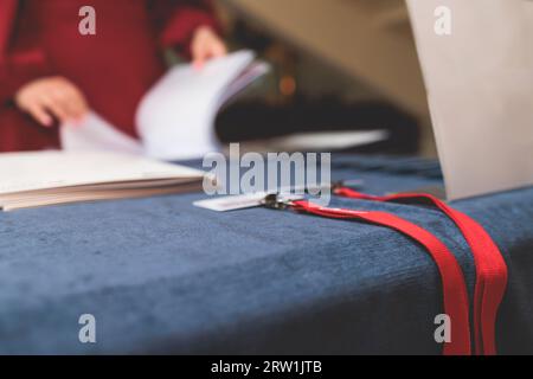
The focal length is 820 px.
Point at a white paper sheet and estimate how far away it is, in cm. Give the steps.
Position in the image: (97, 137)
Edges: (60, 132), (141, 145)
Size in the image = √((141 - 60)² + (145 - 132)²) = 82 px
Actual size ≈ 12.2 cm
Depth = focal length × actual size / size in the image = 820 × 12.2 / 82 = 122.0 cm
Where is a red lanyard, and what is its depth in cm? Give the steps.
Position in the image: (437, 255)
Edges: (302, 200), (470, 352)
Size in the image = √((470 - 302)² + (352 - 200)²) = 227 px
Actual size ≈ 18.5 cm
Depth = focal length × actual size / size in the image = 820 × 18.5 / 227 = 66.8 cm
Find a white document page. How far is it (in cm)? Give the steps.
Position in the image: (191, 106)
Edges: (145, 149), (251, 52)
Size in the image = √((251 - 145)² + (149 - 52)²) = 144 px
Actual size ≈ 20.1 cm
Depth = focal length × actual size / size in the image = 820 × 20.1 / 144 = 114.5 cm
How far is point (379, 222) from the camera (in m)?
0.68
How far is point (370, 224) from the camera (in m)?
0.69
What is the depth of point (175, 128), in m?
1.14
